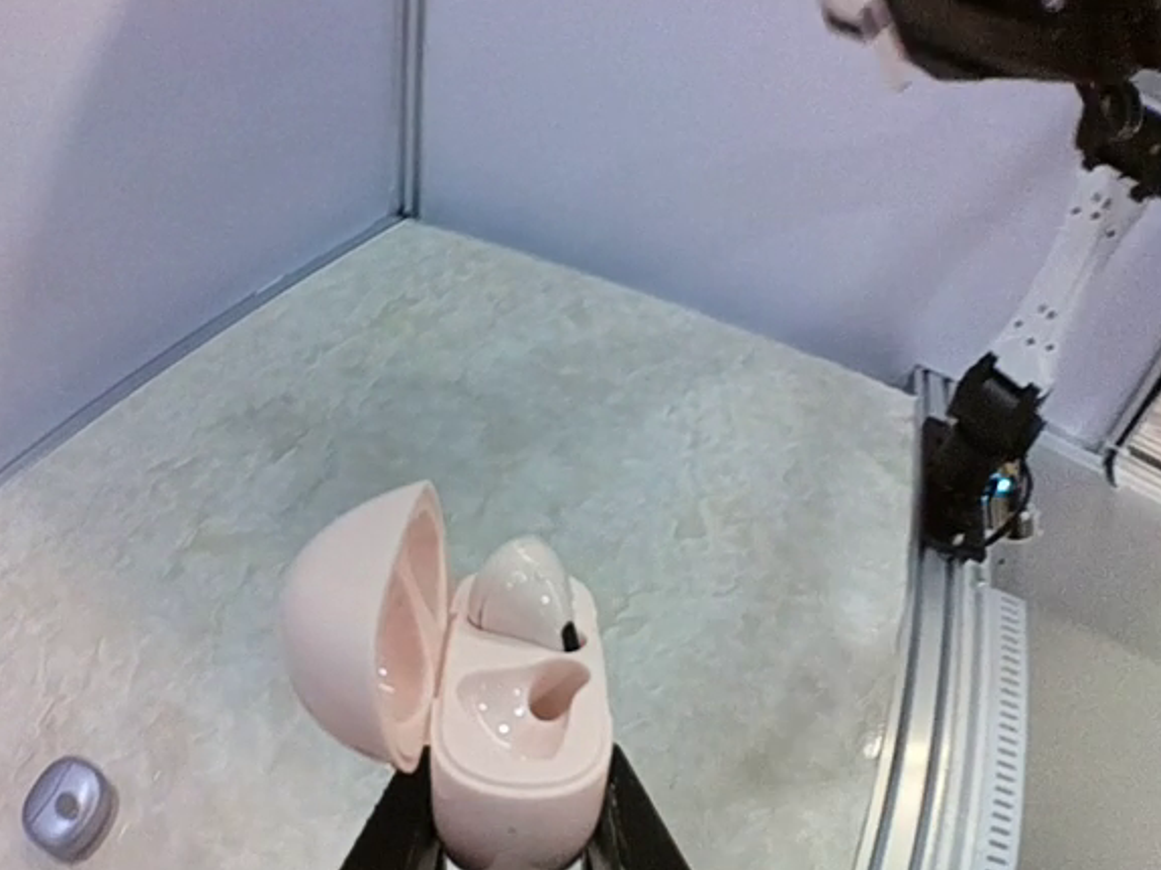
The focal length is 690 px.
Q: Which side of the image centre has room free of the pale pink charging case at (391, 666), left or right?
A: right
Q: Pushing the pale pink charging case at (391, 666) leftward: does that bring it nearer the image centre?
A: no
